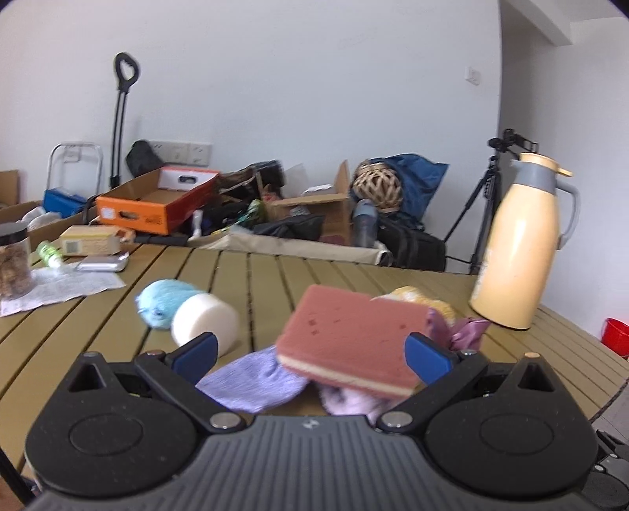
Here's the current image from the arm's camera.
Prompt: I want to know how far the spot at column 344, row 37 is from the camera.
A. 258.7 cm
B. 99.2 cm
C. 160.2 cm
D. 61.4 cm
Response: B

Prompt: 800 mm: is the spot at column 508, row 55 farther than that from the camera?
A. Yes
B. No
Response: A

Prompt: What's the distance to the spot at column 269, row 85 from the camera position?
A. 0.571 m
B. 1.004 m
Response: B

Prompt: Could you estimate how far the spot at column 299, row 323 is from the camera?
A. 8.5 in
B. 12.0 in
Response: A

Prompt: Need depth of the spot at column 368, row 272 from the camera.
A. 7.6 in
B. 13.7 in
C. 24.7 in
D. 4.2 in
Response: C

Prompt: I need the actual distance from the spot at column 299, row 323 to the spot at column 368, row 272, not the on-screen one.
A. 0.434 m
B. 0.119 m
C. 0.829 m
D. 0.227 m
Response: A

